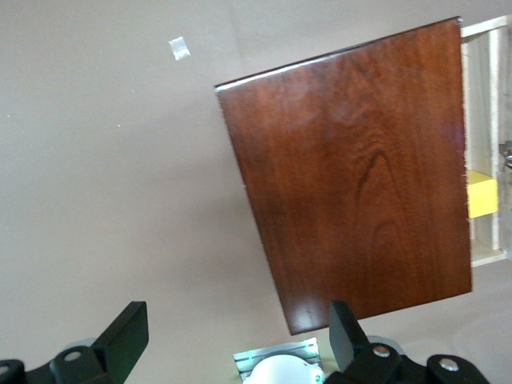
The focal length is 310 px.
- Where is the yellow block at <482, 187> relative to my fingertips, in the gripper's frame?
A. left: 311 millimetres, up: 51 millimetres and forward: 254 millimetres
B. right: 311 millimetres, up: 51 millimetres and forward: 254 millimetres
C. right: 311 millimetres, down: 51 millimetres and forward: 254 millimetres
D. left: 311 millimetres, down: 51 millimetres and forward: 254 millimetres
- B. right: 311 millimetres, up: 51 millimetres and forward: 254 millimetres
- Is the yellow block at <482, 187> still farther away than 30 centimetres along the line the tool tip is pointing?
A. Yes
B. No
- B. No
